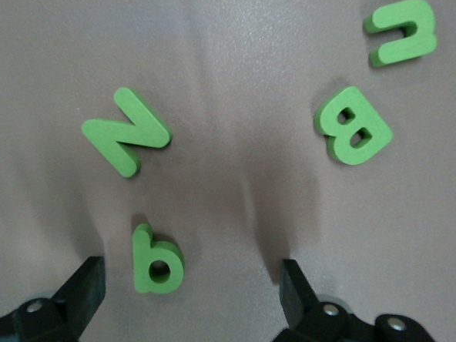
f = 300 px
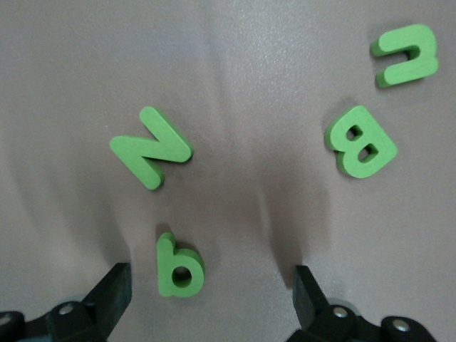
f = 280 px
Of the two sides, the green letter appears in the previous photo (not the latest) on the right.
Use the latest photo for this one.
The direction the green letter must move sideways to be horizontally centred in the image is left.
